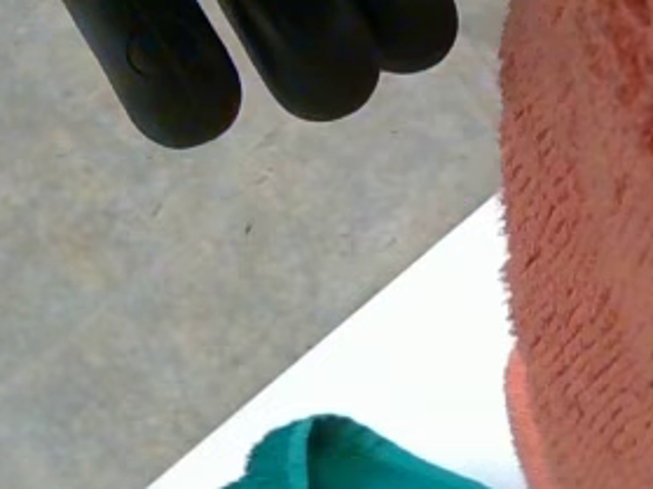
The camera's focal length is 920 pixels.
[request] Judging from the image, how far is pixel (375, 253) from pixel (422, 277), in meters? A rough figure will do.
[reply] 0.05
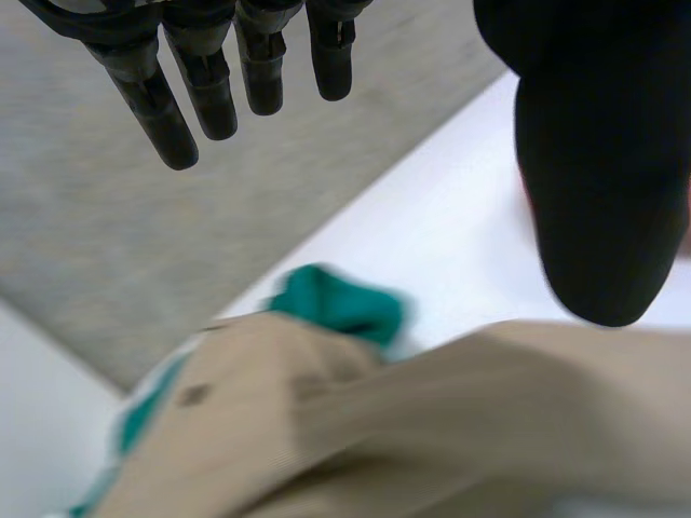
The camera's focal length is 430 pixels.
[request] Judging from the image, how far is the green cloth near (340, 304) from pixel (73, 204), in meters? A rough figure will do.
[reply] 0.42
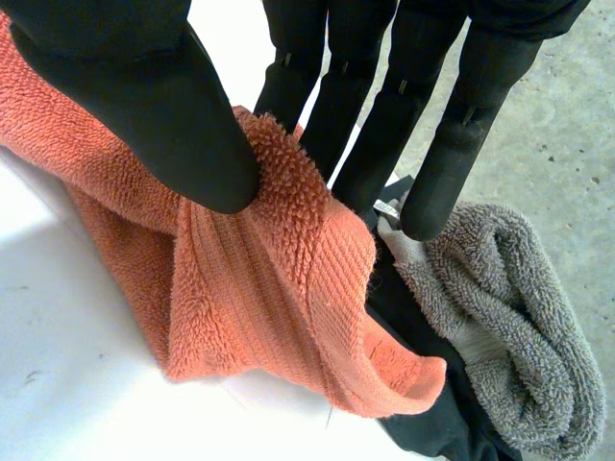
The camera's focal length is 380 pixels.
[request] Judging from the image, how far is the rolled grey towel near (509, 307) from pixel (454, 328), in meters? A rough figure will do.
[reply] 0.03
